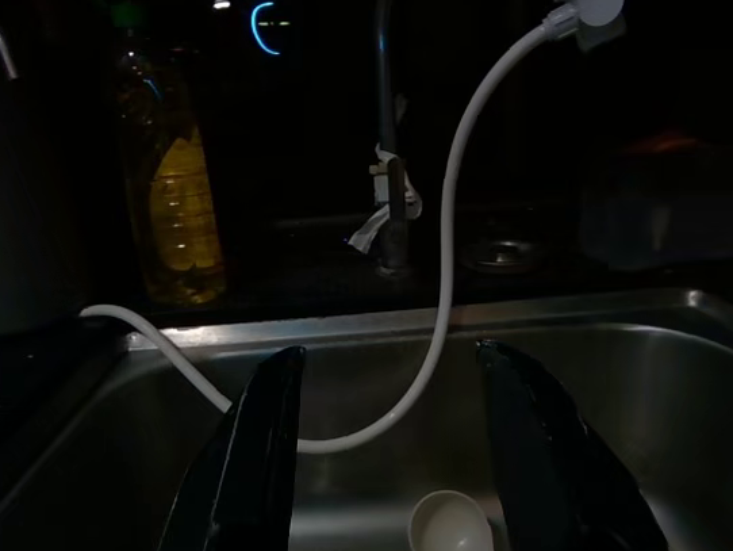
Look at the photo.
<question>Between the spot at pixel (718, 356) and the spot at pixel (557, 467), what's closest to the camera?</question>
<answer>The spot at pixel (557, 467) is closer.</answer>
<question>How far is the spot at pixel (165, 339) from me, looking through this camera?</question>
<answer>Looks like 46 centimetres.</answer>
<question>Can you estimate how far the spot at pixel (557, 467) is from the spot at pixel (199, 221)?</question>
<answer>~45 centimetres</answer>
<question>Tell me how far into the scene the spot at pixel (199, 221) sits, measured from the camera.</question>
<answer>Maybe 48 centimetres.</answer>
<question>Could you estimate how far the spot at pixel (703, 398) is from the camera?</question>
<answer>42 centimetres.</answer>
